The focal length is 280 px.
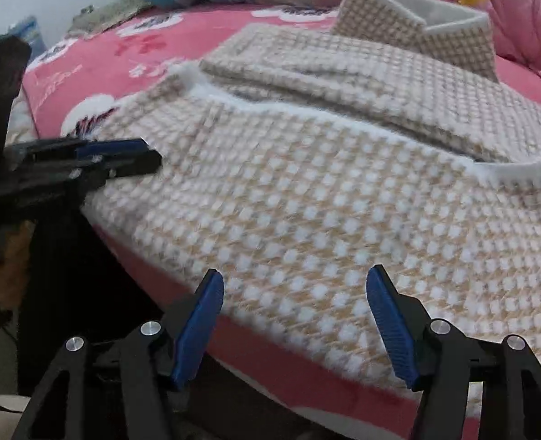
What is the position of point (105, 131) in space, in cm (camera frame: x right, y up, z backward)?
(-16.3, 8.2, -23.1)

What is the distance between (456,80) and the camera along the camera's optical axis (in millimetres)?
226

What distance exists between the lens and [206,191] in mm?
189

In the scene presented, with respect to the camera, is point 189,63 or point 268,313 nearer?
point 268,313

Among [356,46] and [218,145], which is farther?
[356,46]

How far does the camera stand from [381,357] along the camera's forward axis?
0.12 meters

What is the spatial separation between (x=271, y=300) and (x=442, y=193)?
0.13m

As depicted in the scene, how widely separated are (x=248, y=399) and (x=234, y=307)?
48.6 centimetres

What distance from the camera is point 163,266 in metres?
0.17

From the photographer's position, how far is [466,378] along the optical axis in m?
0.05

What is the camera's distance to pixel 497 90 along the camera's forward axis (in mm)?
215

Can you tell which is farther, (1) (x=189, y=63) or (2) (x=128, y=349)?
(1) (x=189, y=63)

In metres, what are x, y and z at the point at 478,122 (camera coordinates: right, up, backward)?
(0.192, 0.089, -0.196)

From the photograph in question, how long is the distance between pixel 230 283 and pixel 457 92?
0.28 meters

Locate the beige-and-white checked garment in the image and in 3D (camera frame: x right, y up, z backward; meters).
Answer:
(319,199), at (0.029, 0.012, -0.166)

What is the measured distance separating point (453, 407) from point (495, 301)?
12.4 centimetres

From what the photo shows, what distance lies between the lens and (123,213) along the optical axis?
0.19 meters

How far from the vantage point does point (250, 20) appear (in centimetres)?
49.1
